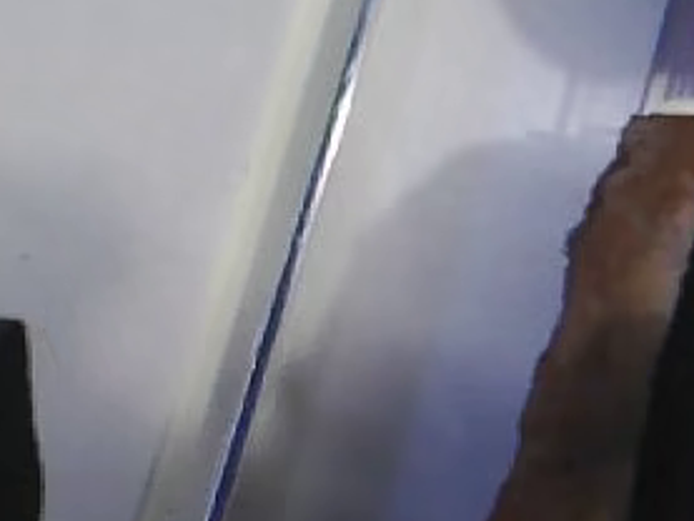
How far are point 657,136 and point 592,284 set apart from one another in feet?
0.077

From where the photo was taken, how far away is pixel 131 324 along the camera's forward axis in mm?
241

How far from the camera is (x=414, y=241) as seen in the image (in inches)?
9.18

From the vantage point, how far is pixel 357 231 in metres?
0.236

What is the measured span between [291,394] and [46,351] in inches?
1.95

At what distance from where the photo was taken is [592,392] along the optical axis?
13.6cm

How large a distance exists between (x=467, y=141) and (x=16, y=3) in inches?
3.85

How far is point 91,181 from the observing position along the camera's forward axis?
0.245 meters

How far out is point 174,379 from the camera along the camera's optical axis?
23.9 cm

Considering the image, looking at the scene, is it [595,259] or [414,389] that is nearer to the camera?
[595,259]

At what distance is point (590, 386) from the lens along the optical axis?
0.136 metres

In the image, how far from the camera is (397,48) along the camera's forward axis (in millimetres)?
236

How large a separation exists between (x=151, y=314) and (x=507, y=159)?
75 mm

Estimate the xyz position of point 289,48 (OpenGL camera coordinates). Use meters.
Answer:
(-0.011, 0.042, -0.239)

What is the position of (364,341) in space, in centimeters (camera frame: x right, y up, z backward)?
(0.3, -1.5, -23.4)

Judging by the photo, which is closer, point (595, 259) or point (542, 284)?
point (595, 259)

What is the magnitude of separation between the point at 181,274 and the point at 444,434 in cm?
5.9

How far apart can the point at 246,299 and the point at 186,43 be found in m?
0.053

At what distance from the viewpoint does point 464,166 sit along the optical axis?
0.761 feet

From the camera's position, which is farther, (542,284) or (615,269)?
(542,284)

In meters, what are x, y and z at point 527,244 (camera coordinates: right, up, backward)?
(0.034, 0.003, -0.229)
